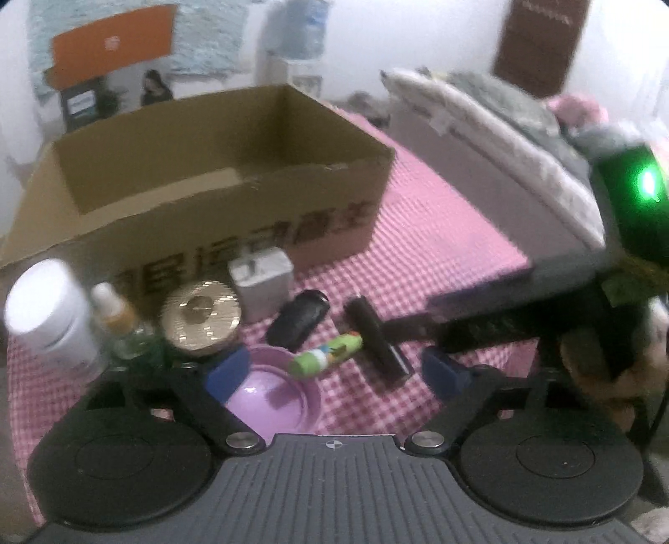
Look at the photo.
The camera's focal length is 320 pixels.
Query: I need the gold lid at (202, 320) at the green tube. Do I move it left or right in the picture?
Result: Right.
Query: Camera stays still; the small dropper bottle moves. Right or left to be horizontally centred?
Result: Right.
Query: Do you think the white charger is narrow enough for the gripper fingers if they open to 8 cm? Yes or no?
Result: Yes.
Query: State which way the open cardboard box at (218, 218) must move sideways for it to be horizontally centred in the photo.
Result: Right.
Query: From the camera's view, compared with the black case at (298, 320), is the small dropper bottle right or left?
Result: Left.
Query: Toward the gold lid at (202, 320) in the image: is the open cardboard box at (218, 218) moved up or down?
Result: Down.
